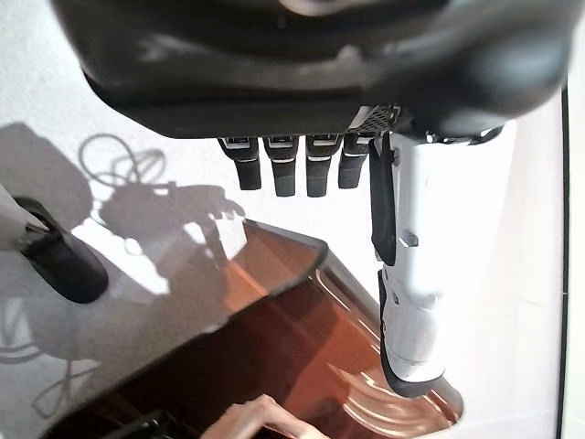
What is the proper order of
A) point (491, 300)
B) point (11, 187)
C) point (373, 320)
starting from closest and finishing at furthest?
1. point (373, 320)
2. point (11, 187)
3. point (491, 300)

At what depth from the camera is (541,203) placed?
4.335ft

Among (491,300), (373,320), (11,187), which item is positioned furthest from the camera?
(491,300)

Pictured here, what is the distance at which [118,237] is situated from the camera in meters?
0.47

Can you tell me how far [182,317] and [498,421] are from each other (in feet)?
4.22

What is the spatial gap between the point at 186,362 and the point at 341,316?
0.596 ft

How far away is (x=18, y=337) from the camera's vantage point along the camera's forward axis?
0.40 metres

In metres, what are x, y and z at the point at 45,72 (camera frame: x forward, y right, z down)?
(0.433, -0.376, -0.210)

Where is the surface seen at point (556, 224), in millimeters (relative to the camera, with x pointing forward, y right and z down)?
(1380, 1211, 46)

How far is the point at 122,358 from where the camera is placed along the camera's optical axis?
0.46 metres

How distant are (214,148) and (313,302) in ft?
1.30

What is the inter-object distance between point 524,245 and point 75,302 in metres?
1.51

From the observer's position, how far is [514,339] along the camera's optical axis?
1.17 m

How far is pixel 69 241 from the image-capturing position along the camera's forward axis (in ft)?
1.36

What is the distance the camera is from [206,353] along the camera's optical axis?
30.0cm

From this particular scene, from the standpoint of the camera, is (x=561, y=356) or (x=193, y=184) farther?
(x=561, y=356)

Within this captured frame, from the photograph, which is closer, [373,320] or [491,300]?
[373,320]

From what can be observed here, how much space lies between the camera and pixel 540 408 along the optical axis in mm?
1254

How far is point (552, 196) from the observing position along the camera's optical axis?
1.37 metres

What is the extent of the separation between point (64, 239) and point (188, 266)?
0.18 meters

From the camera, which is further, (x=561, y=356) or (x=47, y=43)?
(x=561, y=356)

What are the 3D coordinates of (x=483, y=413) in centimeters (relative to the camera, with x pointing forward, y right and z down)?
(106.6, 67.3, 72.6)

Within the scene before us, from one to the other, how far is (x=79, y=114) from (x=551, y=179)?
178.0 cm
